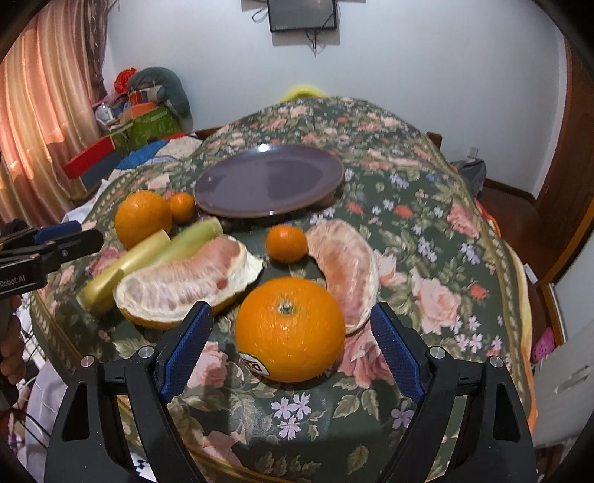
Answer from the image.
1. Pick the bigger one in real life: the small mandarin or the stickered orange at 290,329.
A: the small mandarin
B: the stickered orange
B
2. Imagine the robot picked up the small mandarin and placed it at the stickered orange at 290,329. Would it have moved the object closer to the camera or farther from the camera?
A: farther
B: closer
B
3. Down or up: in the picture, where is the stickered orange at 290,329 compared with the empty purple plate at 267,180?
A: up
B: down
B
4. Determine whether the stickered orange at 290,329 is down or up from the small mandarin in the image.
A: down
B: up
A
